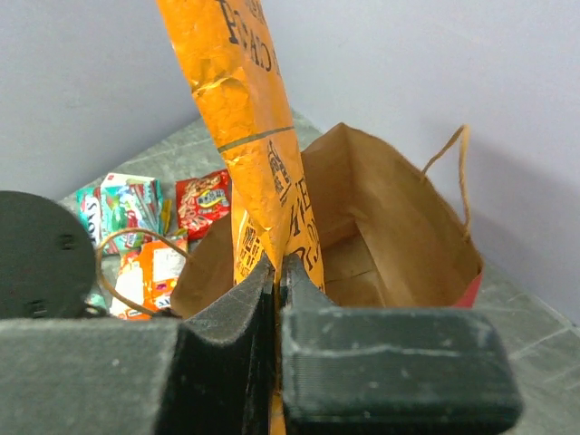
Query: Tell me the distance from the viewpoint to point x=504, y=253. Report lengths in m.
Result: 0.539
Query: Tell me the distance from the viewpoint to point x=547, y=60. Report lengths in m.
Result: 0.325
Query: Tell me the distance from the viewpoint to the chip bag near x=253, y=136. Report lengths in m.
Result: 0.106
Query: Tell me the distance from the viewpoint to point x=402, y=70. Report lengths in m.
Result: 0.480
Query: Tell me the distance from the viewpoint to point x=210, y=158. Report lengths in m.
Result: 0.756
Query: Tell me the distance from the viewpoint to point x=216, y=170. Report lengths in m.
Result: 0.734
